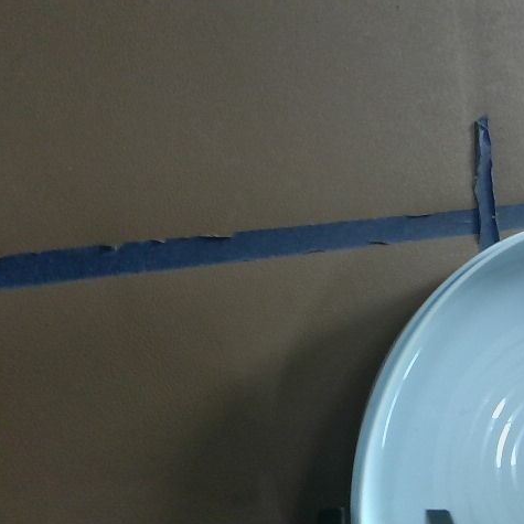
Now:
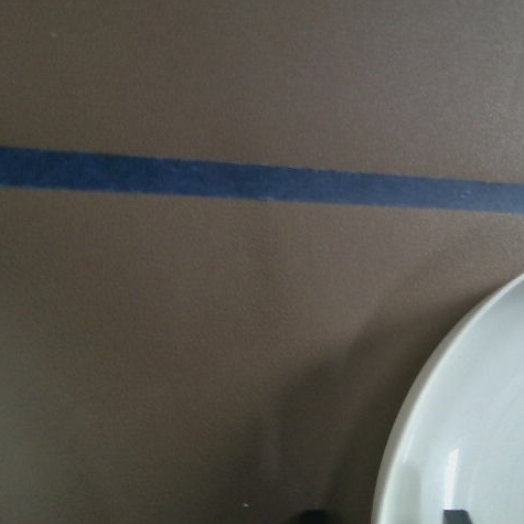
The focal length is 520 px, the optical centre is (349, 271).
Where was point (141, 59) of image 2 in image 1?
out of view
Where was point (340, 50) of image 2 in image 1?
out of view
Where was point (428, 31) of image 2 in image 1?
out of view
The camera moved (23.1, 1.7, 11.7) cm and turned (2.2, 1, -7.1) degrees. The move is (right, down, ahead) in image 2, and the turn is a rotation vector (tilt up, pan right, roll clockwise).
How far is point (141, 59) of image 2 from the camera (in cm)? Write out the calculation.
Match in image 1: out of view, so can't triangulate
Estimated depth ≈ 13.5 cm
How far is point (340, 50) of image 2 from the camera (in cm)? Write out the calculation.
Match in image 1: out of view, so can't triangulate
Estimated depth ≈ 15.4 cm
